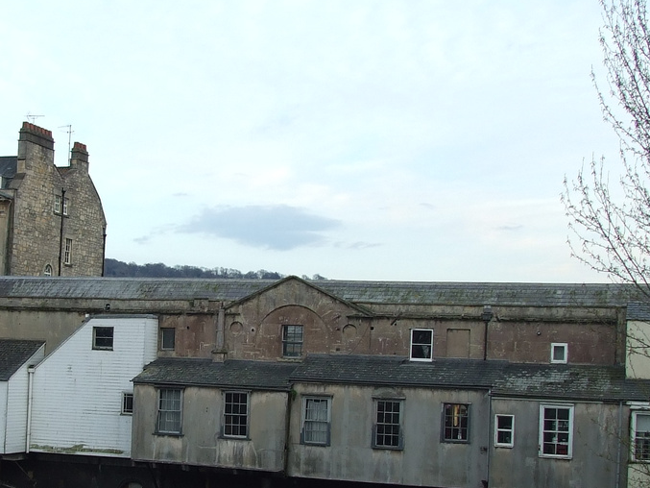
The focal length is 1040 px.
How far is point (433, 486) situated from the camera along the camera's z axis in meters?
23.7

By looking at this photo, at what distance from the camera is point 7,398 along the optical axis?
26484 millimetres

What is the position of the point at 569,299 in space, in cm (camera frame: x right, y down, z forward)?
(573, 136, 2571)

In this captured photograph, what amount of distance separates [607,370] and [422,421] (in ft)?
13.5

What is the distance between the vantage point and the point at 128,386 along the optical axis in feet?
87.6

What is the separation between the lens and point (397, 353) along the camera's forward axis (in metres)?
25.6

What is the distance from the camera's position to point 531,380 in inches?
930

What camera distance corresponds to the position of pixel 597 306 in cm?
2453

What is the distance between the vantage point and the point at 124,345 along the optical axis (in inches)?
1059

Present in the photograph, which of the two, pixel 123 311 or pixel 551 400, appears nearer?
pixel 551 400

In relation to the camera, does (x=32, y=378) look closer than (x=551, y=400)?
No

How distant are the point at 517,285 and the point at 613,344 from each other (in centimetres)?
301

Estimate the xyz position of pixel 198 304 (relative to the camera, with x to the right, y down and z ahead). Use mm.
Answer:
(-3300, 1565, 27033)

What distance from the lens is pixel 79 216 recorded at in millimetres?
44587

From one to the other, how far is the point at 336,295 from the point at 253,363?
2.71m

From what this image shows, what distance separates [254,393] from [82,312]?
6.09 meters

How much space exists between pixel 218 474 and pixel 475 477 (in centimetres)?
669

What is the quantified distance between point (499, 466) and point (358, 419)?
3296 millimetres

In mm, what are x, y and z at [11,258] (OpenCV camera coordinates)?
(-12286, 547, 39907)

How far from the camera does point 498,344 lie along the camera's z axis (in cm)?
2509
